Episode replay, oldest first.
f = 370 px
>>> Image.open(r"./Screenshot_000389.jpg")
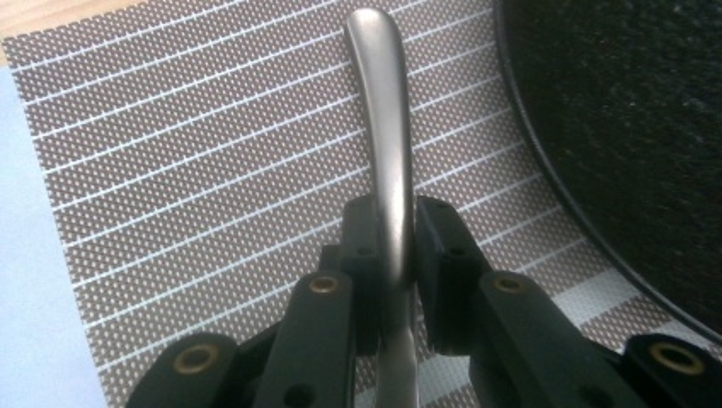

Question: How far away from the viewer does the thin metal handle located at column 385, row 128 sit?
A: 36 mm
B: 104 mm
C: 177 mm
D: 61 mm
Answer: B: 104 mm

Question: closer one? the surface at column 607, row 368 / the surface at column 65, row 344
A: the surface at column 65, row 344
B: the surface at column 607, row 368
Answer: B: the surface at column 607, row 368

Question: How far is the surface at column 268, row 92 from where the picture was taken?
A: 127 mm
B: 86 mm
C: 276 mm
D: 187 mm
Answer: A: 127 mm

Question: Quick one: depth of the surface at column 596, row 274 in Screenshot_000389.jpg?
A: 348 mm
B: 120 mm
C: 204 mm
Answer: B: 120 mm

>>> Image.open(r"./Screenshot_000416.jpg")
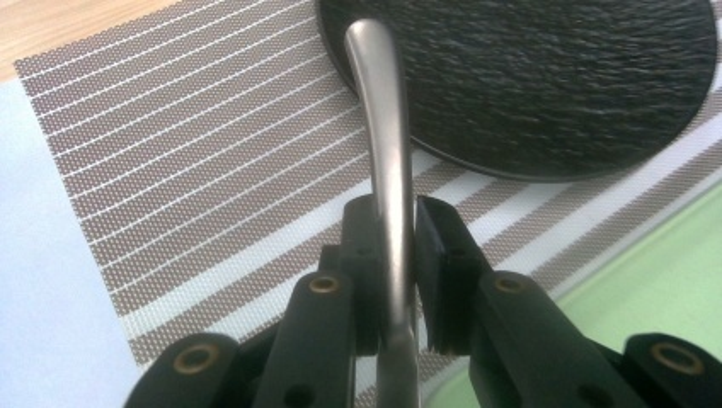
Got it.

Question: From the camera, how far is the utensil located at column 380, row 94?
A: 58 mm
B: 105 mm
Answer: B: 105 mm

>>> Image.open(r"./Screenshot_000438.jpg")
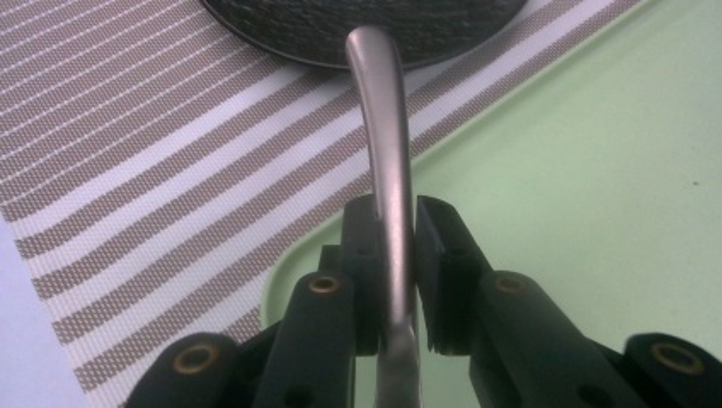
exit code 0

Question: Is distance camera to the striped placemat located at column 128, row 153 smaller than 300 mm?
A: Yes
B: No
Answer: A: Yes

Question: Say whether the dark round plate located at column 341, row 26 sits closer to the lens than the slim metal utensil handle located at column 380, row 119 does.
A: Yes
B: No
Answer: B: No

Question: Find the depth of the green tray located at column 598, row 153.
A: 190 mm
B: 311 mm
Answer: A: 190 mm

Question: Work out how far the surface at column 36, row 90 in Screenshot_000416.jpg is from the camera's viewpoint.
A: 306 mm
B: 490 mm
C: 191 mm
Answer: C: 191 mm

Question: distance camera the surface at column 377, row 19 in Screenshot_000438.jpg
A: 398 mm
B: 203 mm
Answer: B: 203 mm

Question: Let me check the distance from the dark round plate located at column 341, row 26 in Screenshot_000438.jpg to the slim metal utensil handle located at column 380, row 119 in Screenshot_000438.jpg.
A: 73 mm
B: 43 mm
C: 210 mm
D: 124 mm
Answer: D: 124 mm

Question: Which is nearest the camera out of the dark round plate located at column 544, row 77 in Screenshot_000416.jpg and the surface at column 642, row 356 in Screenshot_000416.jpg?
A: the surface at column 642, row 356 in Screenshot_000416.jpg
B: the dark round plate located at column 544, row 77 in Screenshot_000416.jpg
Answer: A: the surface at column 642, row 356 in Screenshot_000416.jpg

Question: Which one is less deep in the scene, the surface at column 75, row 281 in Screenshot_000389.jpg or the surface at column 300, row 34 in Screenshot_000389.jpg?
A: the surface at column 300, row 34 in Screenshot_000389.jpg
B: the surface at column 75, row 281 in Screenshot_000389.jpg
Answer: B: the surface at column 75, row 281 in Screenshot_000389.jpg

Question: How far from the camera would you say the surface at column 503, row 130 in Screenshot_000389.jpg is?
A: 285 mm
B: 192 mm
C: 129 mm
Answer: C: 129 mm

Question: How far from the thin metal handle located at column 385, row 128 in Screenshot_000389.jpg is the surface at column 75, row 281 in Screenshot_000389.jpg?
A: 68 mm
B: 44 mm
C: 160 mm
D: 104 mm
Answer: D: 104 mm

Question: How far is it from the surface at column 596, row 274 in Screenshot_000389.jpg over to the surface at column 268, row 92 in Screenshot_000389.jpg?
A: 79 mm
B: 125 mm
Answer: B: 125 mm

